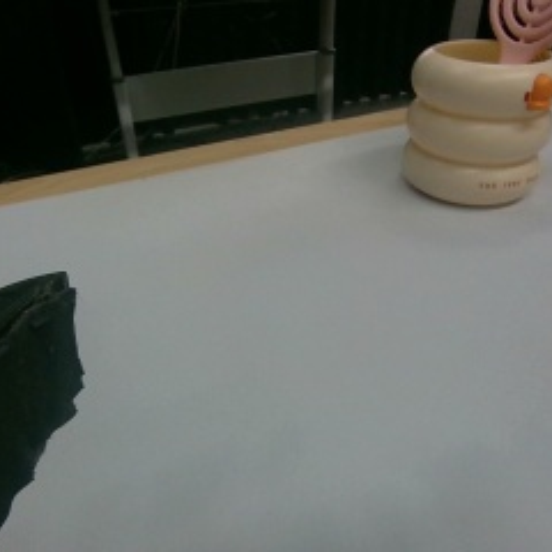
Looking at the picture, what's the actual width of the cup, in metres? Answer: Close to 0.097 metres.
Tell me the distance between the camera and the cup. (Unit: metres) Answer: The cup sits about 0.330 metres away.
